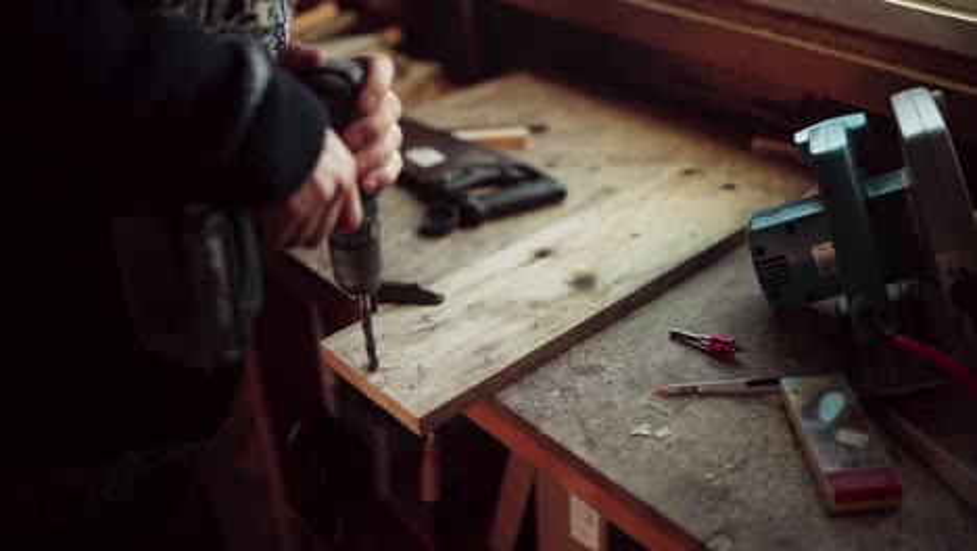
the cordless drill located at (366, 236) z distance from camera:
94 centimetres
